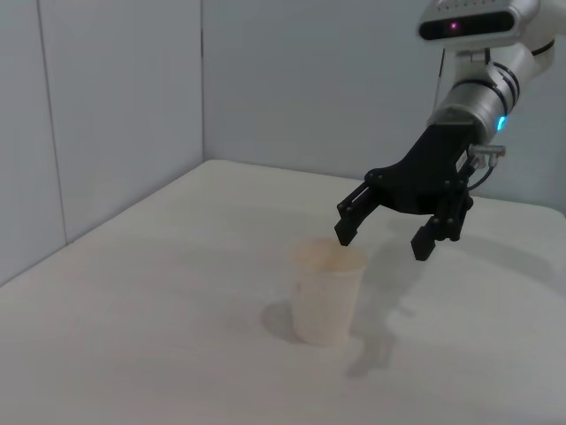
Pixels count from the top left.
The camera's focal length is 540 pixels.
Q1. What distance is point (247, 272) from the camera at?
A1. Around 611 mm.

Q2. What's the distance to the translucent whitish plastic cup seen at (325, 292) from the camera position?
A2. Around 463 mm.

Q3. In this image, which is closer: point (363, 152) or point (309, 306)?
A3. Point (309, 306).

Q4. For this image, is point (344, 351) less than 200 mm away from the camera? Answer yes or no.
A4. No.

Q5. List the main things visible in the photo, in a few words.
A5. robot arm with black gripper, pale cup, white surface, grey panels

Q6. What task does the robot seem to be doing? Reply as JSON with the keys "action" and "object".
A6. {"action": "reaching to grasp", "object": "cup"}

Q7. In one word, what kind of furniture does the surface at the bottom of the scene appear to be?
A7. table

